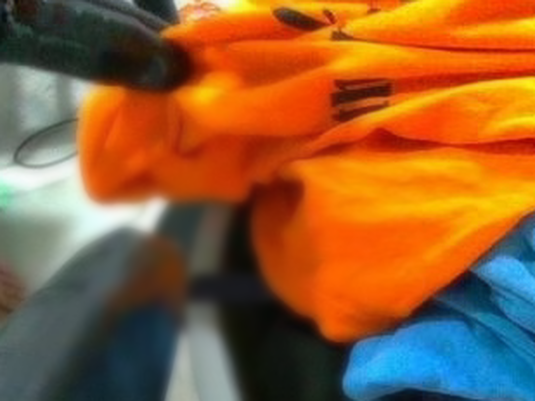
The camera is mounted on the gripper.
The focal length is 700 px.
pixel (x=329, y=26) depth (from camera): 0.26 m
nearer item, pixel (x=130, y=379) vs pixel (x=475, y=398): pixel (x=130, y=379)
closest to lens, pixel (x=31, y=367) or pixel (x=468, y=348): pixel (x=31, y=367)
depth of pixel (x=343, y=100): 0.25 m
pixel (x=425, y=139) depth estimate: 0.24 m
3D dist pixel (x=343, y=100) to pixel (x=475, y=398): 0.11 m
